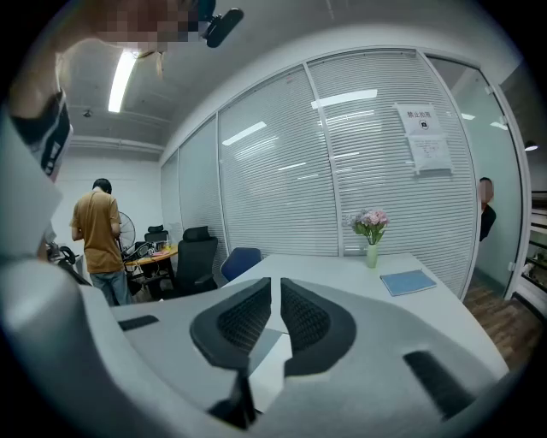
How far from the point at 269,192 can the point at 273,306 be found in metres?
0.793

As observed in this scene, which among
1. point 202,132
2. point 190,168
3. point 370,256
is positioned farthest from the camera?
point 190,168

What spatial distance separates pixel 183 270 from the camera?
44.70 inches

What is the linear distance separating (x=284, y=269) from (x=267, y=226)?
0.419 meters

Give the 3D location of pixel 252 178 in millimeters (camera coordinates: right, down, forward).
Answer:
(-199, -327, 1082)

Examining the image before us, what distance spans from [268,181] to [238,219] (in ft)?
1.561

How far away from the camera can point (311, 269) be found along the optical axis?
2.253 ft

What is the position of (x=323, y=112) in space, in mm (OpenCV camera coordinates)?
(343, -743, 747)

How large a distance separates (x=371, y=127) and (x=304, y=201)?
67.5 cm

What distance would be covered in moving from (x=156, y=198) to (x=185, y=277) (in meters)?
2.315

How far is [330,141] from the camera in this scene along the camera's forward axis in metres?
0.758

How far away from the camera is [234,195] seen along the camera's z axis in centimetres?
120.0

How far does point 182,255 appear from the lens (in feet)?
4.010

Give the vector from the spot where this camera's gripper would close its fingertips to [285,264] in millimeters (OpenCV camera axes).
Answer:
(74, 262, 696)

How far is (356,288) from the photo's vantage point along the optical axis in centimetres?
44.1

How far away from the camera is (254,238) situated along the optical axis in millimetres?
1134

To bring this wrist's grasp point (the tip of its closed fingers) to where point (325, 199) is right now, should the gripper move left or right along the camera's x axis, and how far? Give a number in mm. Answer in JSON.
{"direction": "right", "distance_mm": 337}

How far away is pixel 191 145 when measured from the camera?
1548mm

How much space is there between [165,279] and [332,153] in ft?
9.766

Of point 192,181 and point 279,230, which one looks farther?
point 192,181

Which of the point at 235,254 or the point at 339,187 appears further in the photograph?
the point at 235,254

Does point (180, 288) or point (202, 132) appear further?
point (202, 132)

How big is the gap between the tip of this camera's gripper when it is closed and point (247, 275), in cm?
69.1

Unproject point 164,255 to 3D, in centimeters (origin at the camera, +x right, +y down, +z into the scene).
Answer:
(-127.3, 45.0, 117.7)

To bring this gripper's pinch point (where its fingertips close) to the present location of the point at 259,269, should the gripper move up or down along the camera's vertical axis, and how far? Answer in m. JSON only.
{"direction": "down", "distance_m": 0.284}

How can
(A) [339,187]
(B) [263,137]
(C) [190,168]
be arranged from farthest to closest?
1. (C) [190,168]
2. (B) [263,137]
3. (A) [339,187]

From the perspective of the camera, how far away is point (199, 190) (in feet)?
4.862
